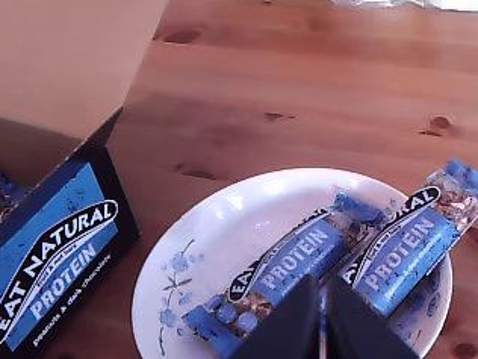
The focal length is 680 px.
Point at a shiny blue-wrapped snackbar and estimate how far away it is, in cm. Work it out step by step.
Location: (325, 238)
Endpoints: (204, 337), (364, 203)
Apparent size = √((364 - 204)² + (337 - 203)²) = 209 px
Actual size ≈ 14.0 cm
Distance from the camera = focal length · actual size / apparent size = 680 · 14.0 / 209 = 45.6 cm
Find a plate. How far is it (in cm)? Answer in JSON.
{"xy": [229, 231], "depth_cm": 47.4}
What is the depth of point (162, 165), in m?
0.57
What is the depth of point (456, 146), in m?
0.54
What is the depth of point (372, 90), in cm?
61.8
